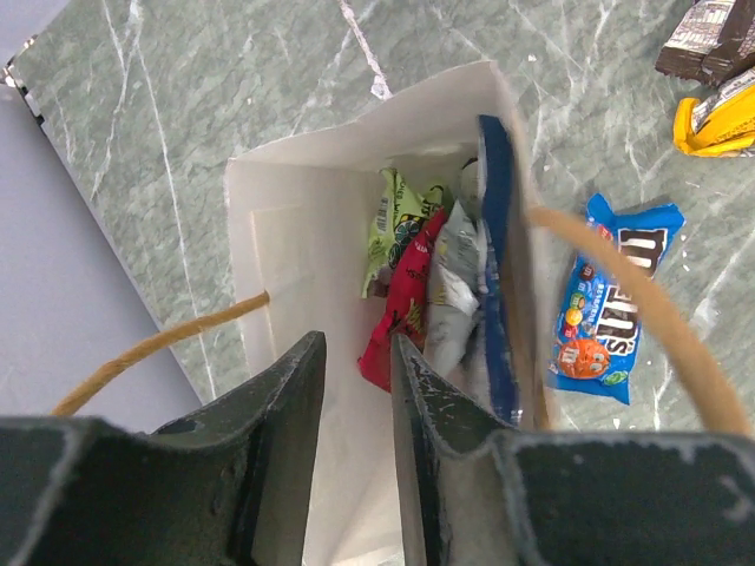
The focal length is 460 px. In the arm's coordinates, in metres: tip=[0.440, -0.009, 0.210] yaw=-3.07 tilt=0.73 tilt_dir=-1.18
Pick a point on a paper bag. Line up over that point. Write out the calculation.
Paper bag: at (295, 236)
Where the gripper would land: (435, 286)
Error right in the image ≈ -0.037 m
Error up in the image ≈ 0.033 m
Image right, in the arm's axes = (cos(yaw), sin(yaw)) = (cos(-3.07), sin(-3.07)) = (-0.997, -0.072)
Image up, in the arm's axes = (-sin(yaw), cos(yaw)) = (0.072, -0.997)
Move = error right * image right + error up * image up = -0.037 * (-0.997, -0.072) + 0.033 * (0.072, -0.997) = (0.039, -0.030) m
Goal = tip + move = (0.440, -0.009) + (0.039, -0.030) = (0.479, -0.039) m
Distance to move = sqrt(0.039^2 + (-0.030)^2) = 0.049 m
Lined up before the move (within 0.02 m)? 0.049 >= 0.02, so no
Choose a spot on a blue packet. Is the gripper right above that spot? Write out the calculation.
Blue packet: at (608, 295)
Where the gripper would land: (435, 286)
Error right in the image ≈ 0.097 m
Error up in the image ≈ -0.012 m
Image right, in the arm's axes = (cos(yaw), sin(yaw)) = (cos(-3.07), sin(-3.07)) = (-0.997, -0.072)
Image up, in the arm's axes = (-sin(yaw), cos(yaw)) = (0.072, -0.997)
Move = error right * image right + error up * image up = 0.097 * (-0.997, -0.072) + (-0.012) * (0.072, -0.997) = (-0.098, 0.005) m
Goal = tip + move = (0.440, -0.009) + (-0.098, 0.005) = (0.342, -0.004) m
Distance to move = sqrt((-0.098)^2 + 0.005^2) = 0.098 m
Lined up (within 0.02 m)? 0.098 >= 0.02, so no
